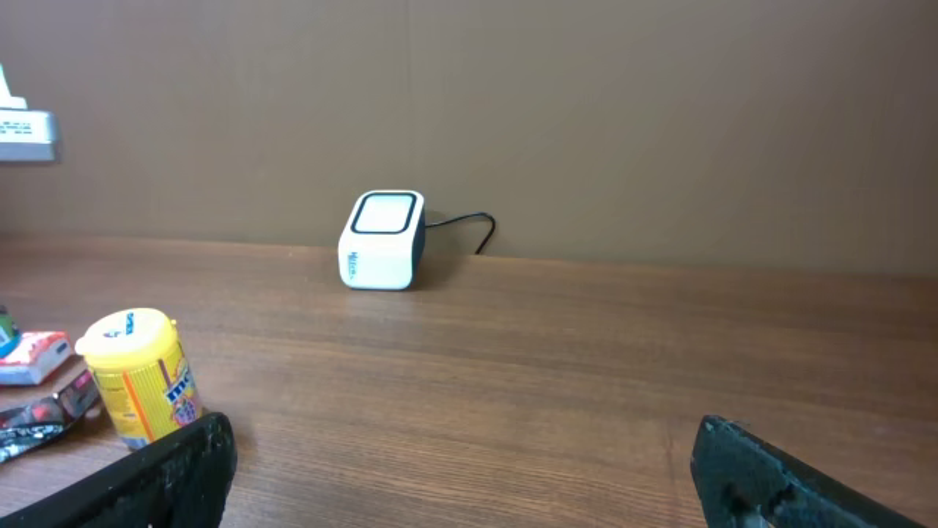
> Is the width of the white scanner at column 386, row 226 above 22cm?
No.
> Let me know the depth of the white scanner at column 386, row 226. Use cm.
57
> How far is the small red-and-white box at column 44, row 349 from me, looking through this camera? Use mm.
432
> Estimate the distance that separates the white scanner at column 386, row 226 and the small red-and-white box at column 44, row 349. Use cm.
35
